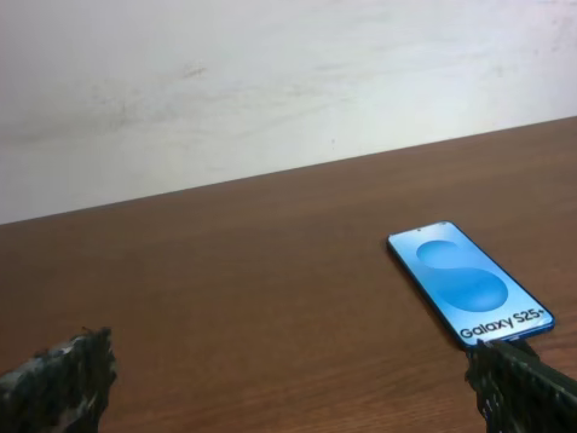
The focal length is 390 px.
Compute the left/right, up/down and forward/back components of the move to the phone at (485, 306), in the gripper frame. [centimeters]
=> right by 15.0 cm, down by 13.0 cm, forward by 18.1 cm
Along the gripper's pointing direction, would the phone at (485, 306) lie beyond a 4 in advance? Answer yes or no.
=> yes
